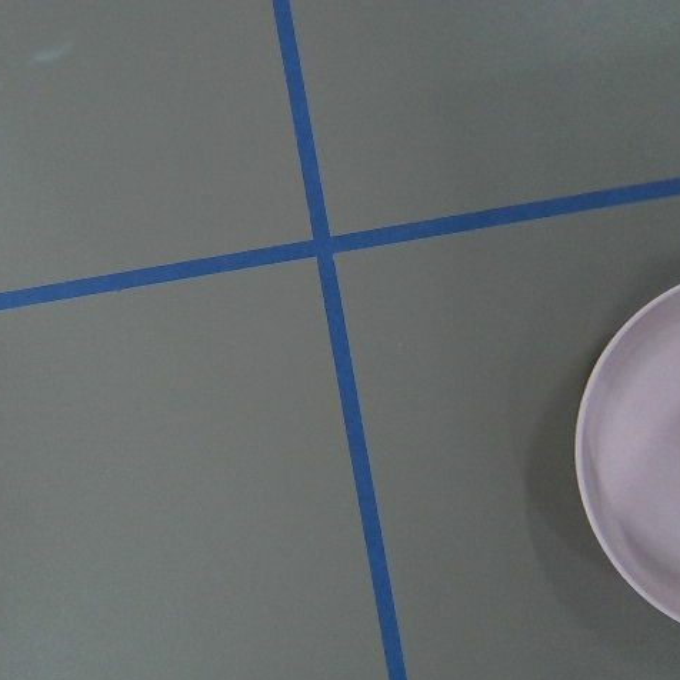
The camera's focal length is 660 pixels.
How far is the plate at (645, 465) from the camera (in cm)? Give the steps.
Physical size ≈ 15.4 cm
Edge pixels: (645, 307), (645, 597)
Apparent size = 597 - 307 = 290 px
Depth = focal length * physical size / apparent size = 660 * 15.4 / 290 = 35.0 cm
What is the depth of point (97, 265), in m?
0.396
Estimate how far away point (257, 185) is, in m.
0.394
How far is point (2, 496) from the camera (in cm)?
39.3
